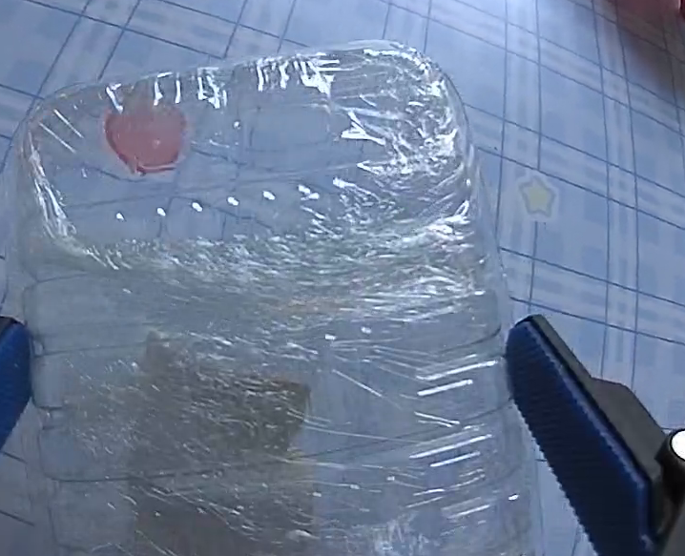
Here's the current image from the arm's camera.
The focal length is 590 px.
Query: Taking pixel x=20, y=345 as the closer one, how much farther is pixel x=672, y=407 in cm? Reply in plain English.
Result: Depth difference is 9.6 centimeters.
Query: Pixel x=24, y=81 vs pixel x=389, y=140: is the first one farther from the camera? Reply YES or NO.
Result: YES
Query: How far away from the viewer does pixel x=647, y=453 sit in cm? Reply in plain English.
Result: The depth is 7.7 centimeters.
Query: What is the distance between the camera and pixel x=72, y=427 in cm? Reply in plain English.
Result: The camera is 11.2 centimeters from pixel x=72, y=427.
